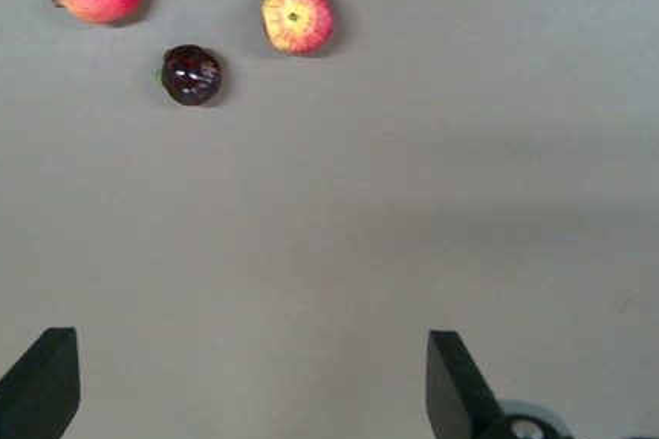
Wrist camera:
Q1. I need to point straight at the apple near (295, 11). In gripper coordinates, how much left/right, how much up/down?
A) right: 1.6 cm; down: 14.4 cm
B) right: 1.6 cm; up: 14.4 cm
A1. B

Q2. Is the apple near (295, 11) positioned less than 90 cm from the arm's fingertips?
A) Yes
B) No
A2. A

